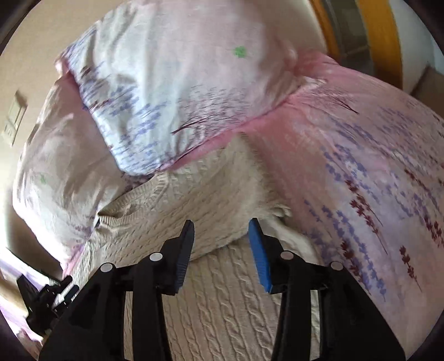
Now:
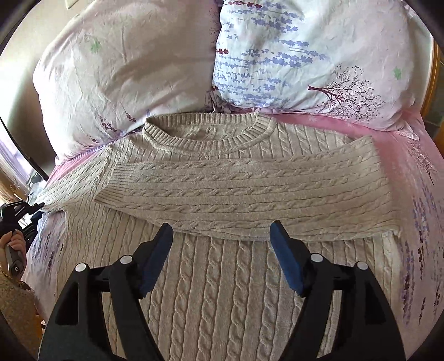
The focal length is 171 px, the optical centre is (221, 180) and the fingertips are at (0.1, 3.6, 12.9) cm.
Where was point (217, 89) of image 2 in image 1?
[125, 172]
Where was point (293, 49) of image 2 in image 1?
[143, 116]
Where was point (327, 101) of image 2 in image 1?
[194, 131]
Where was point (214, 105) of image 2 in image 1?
[132, 182]
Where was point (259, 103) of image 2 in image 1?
[154, 165]
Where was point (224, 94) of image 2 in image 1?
[131, 172]
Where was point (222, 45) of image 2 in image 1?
[108, 143]
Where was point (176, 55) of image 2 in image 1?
[89, 164]
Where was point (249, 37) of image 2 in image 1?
[115, 128]
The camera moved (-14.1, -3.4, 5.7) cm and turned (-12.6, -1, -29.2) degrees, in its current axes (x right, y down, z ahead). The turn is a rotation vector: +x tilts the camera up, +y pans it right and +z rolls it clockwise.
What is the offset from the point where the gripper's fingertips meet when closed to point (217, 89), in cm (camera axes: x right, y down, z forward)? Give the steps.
Match in image 1: (125, 172)
Lens distortion: too large to triangulate
Estimated depth ≈ 25.2 cm
Right of the camera ≈ -0.7 cm
Down from the camera ≈ -15.0 cm
Offset = (right, down, depth) - fingertips = (-0.7, -15.0, 25.2) - (0.1, 3.6, 12.9) = (-0.8, -18.6, 12.3) cm
Between the fingers? no
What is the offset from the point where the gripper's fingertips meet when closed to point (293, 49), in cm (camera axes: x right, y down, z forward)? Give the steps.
Match in image 1: (143, 116)
Lens distortion: too large to triangulate
Estimated depth ≈ 16.5 cm
Right of the camera ≈ 9.6 cm
Down from the camera ≈ -17.7 cm
Offset = (right, down, depth) - fingertips = (9.6, -17.7, 16.5) - (0.1, 3.6, 12.9) = (9.5, -21.3, 3.6) cm
Between the fingers? no
